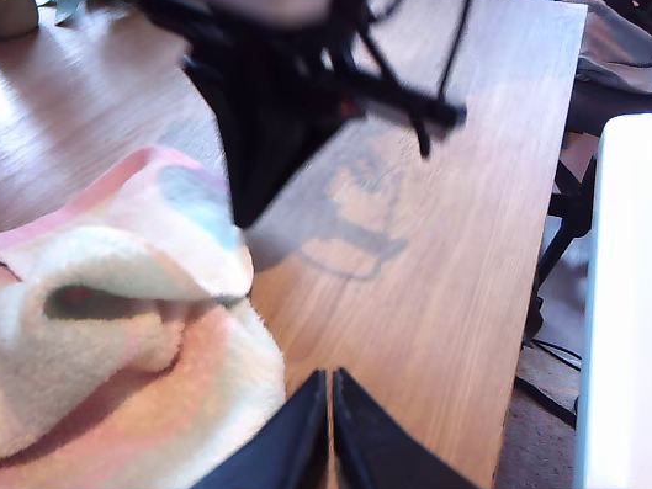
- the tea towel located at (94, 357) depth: 205 millimeters
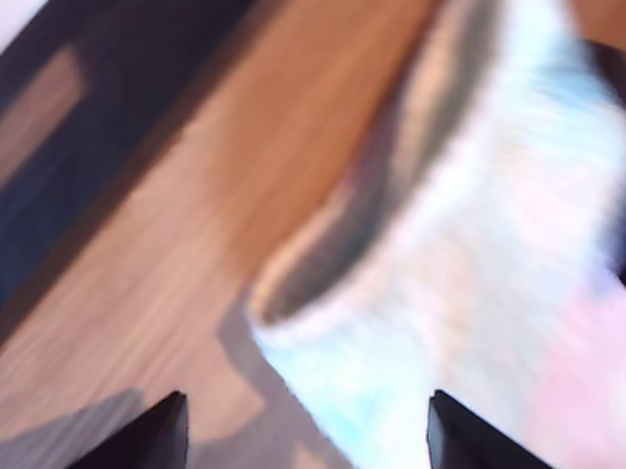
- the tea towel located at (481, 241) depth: 190 millimeters
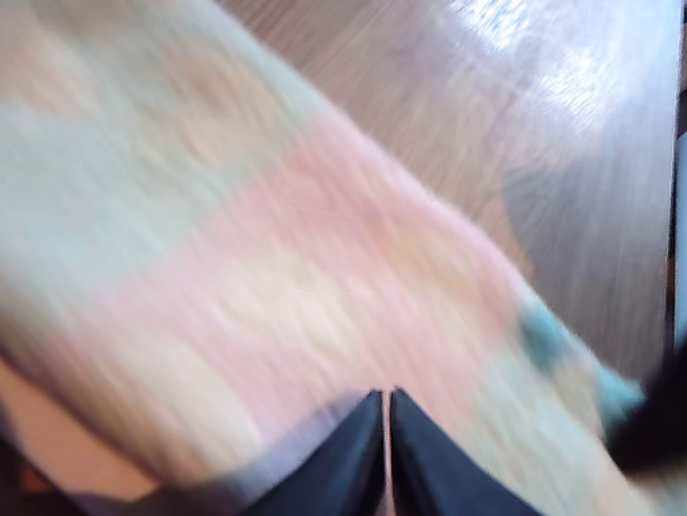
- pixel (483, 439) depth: 149 millimeters
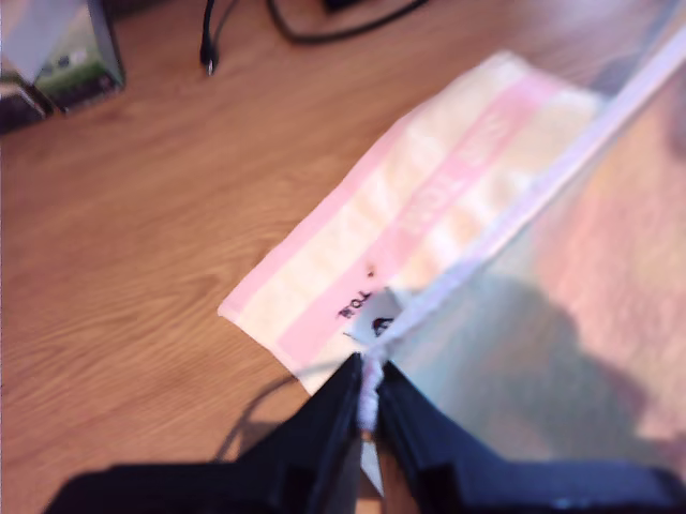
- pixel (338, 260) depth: 268 millimeters
